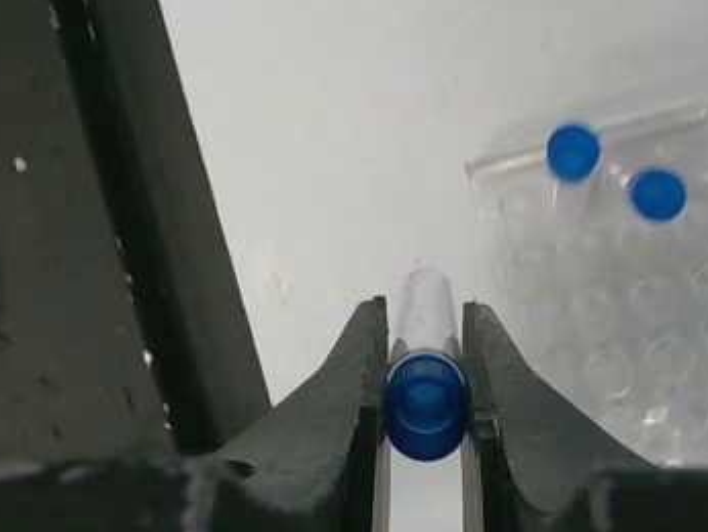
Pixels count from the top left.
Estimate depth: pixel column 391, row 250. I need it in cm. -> 29.2 cm or so.
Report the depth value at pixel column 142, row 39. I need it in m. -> 0.311 m or so.
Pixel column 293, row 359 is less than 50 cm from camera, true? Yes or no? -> Yes
